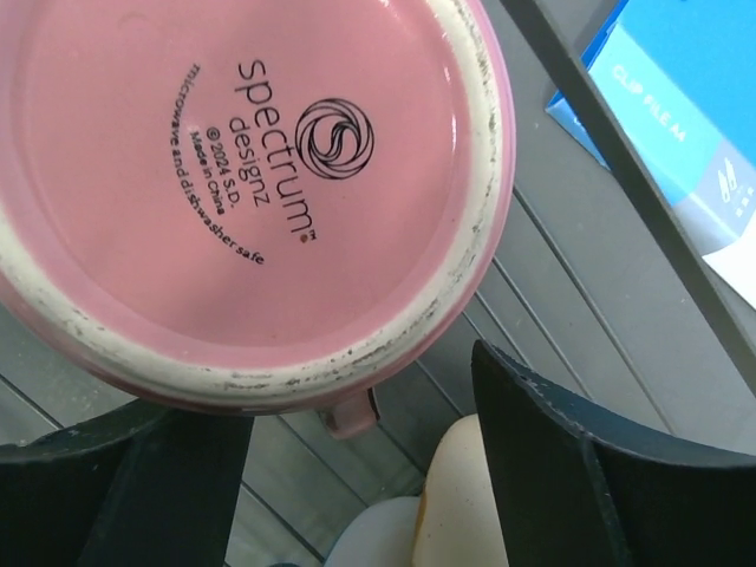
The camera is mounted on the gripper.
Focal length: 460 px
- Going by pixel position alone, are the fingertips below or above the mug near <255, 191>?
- below
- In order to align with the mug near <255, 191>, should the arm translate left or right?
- left
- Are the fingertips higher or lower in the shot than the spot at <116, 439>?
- higher
